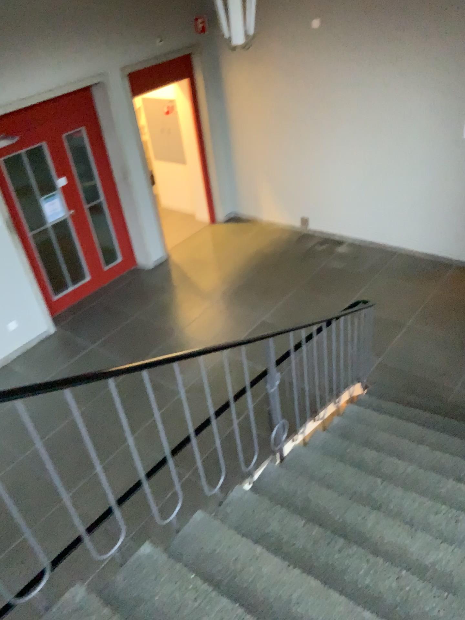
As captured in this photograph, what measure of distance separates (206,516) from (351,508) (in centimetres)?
78

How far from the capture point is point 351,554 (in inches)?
89.5

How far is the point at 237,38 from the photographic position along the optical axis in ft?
13.7

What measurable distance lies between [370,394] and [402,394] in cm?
28

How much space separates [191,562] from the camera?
2.17 metres

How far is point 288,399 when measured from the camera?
14.2ft

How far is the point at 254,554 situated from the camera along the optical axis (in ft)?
6.97

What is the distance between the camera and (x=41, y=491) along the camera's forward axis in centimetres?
388

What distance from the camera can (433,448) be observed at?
3.48 metres

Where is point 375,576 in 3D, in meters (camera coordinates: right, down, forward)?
(0.60, 1.14, 2.16)

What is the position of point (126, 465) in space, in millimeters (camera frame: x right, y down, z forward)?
(-849, 1301, 4180)

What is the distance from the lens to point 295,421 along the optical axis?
13.2 feet

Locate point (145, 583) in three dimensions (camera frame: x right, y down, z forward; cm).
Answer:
(-32, 104, 192)

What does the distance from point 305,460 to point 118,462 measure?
1752mm

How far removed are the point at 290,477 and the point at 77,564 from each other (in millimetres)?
1277

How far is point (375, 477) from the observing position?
3021 mm
